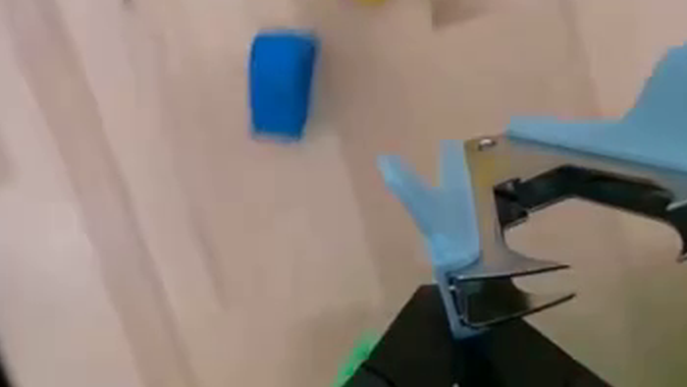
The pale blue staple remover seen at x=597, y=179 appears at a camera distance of 88 mm.
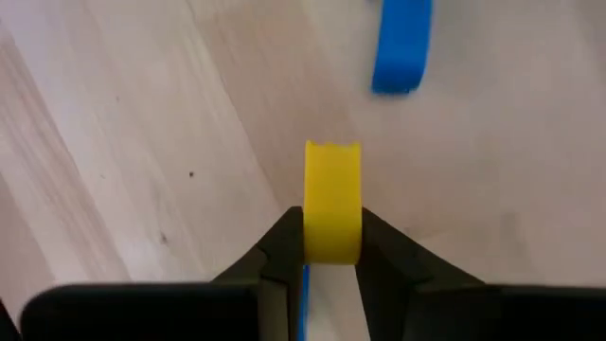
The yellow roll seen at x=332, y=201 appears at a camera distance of 89 mm.
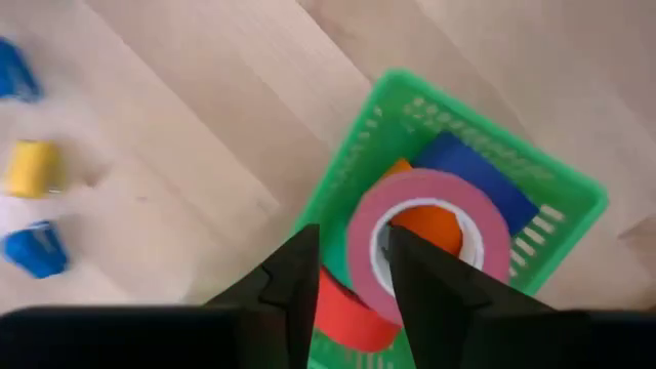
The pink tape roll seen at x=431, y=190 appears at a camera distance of 126 mm.
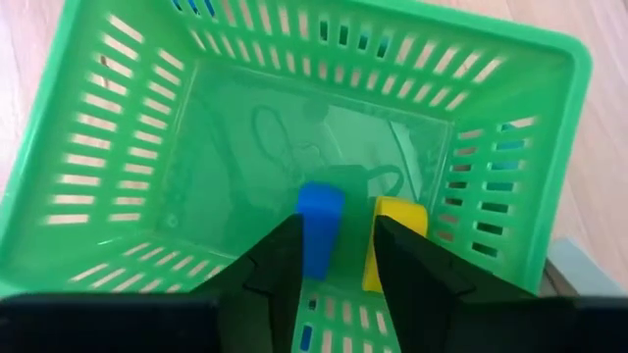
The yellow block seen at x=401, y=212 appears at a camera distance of 118 mm.
